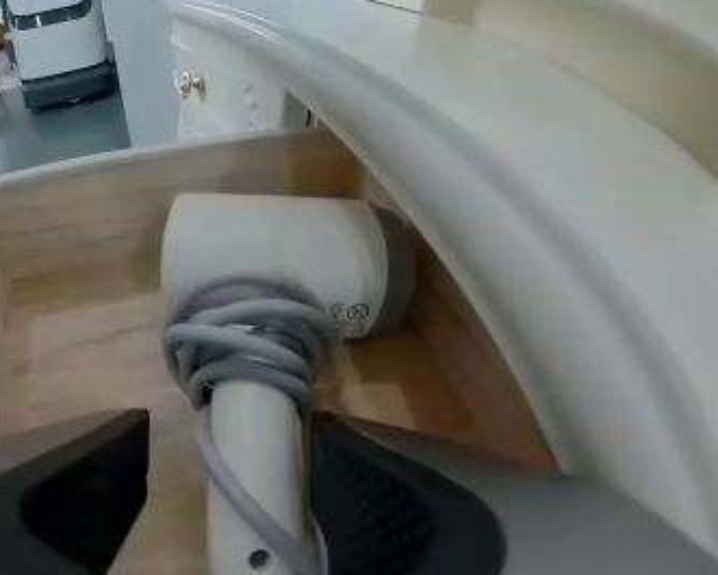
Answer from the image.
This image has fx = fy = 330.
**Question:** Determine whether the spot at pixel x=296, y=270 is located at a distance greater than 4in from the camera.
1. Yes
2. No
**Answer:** 1

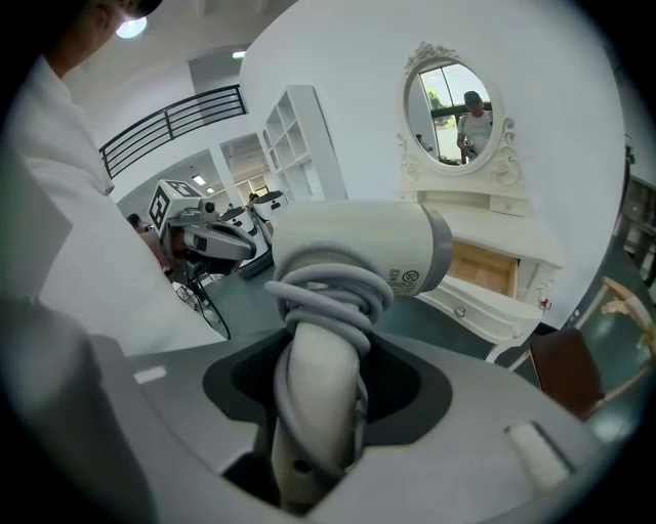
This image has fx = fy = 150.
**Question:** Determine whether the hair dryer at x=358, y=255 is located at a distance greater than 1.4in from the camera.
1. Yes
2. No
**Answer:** 1

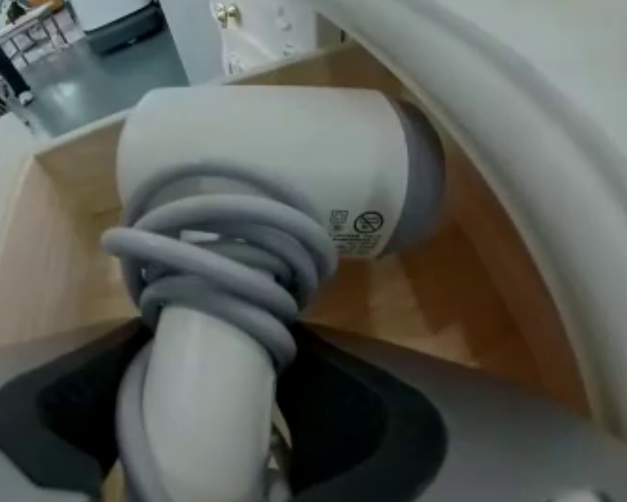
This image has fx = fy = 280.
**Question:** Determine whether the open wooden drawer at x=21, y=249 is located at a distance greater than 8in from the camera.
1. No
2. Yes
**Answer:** 1

